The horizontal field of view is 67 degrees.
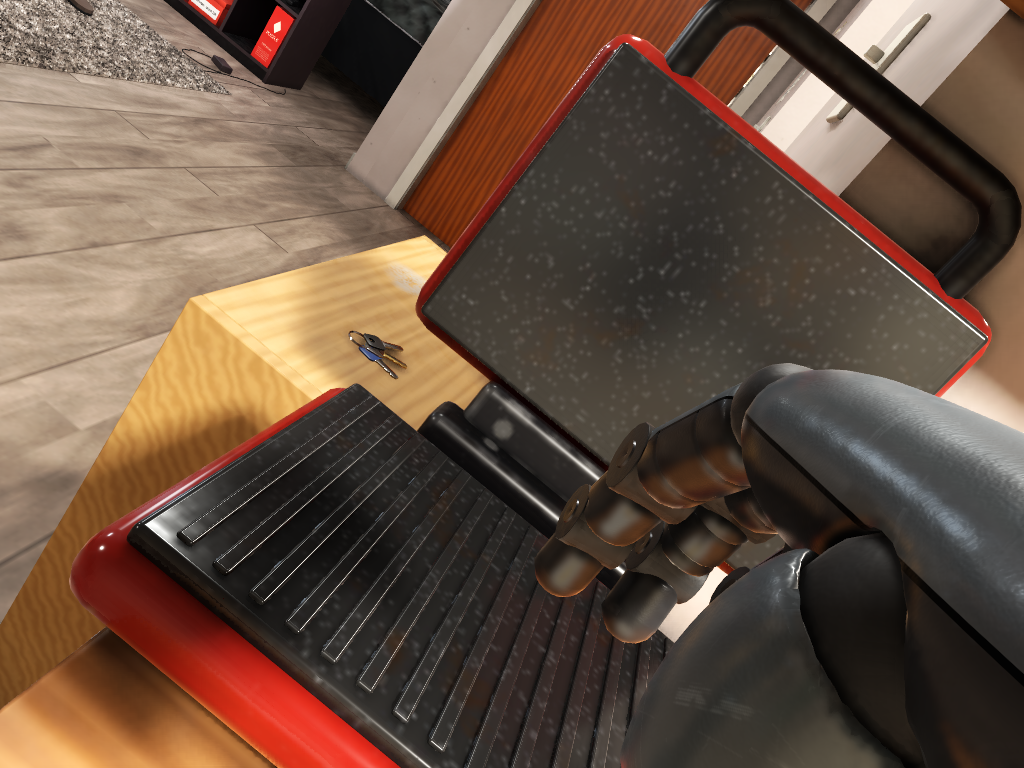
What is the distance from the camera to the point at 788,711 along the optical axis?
0.077 metres

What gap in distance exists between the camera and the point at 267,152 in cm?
318.4

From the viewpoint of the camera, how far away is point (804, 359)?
1.521 ft

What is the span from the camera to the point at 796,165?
1.510 ft

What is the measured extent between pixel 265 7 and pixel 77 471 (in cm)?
353.4

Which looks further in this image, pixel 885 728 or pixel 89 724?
pixel 89 724

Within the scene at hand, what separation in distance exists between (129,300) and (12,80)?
102.5cm

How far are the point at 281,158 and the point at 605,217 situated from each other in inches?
120.89

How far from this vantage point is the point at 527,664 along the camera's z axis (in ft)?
1.224

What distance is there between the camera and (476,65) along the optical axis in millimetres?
3406

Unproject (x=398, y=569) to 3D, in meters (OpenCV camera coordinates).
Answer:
(-0.053, 0.087, 0.363)

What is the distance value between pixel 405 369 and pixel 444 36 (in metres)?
3.025

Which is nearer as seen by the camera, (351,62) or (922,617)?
(922,617)

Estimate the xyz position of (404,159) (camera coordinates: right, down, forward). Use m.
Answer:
(-0.503, -1.050, 3.606)

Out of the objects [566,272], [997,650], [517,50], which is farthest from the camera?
[517,50]

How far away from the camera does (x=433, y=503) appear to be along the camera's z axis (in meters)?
0.429

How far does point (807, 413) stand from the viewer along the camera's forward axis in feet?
0.353

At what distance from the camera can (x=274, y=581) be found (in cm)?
30.9

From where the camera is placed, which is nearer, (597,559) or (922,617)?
(922,617)

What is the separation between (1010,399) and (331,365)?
53.9 centimetres

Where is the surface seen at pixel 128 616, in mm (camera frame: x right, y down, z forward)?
(-144, 87, 288)

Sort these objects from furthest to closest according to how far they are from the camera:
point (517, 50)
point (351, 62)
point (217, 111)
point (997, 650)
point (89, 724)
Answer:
1. point (351, 62)
2. point (517, 50)
3. point (217, 111)
4. point (89, 724)
5. point (997, 650)
